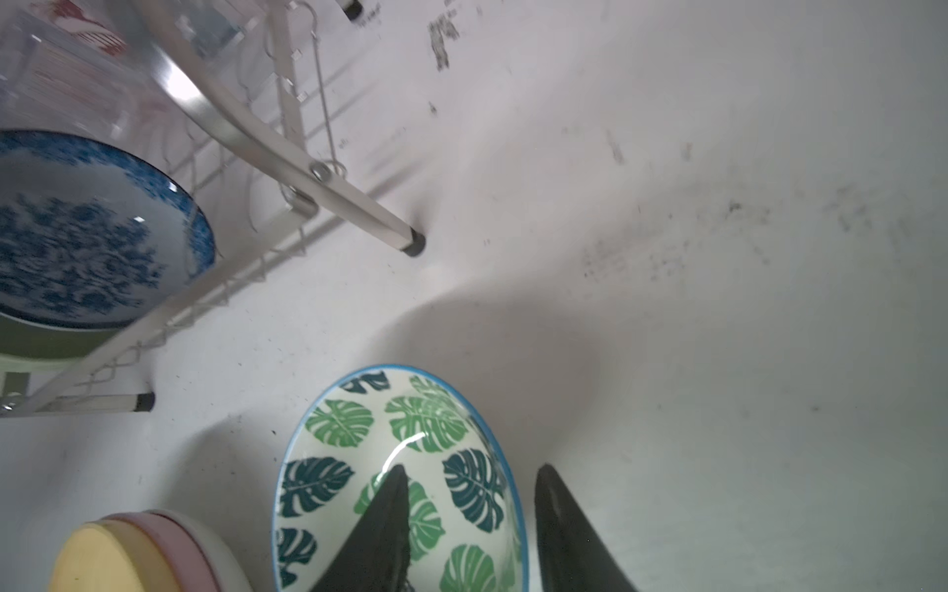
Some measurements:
with the dish rack at <232, 136> as reference, is the blue-white bowl at <106, 239> up or down in the image
(A) up (B) down
(B) down
Horizontal direction for moving the blue-white bowl at <106, 239> to the leaf-print bowl at <390, 416>? (left/right)
(A) right (B) left
(A) right
which way does the dish rack at <232, 136> need to move to get to the leaf-print bowl at <390, 416>? left or right?
(A) right (B) left
(A) right
